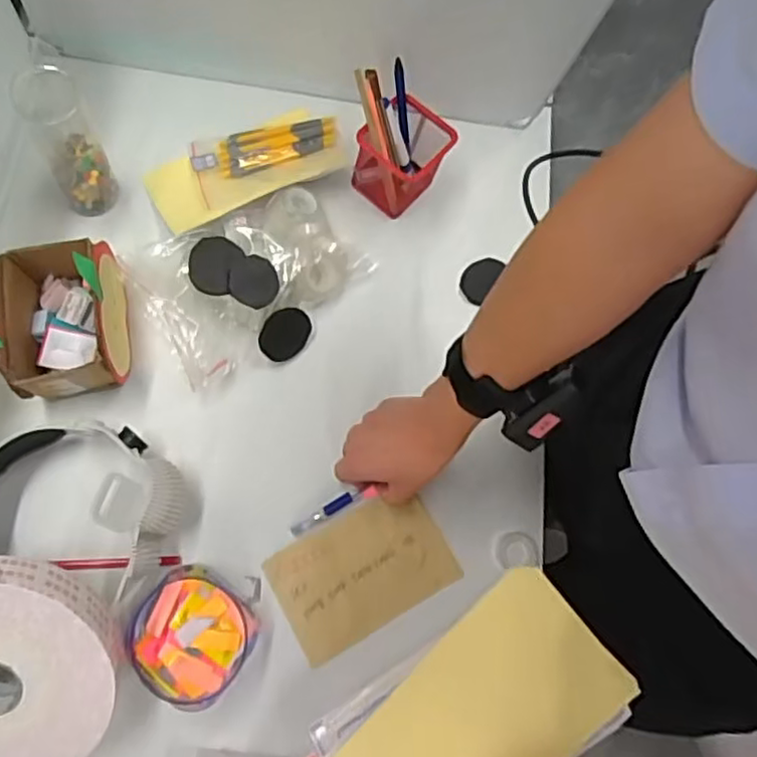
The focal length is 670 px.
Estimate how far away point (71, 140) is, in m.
0.615
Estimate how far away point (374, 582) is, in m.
0.625
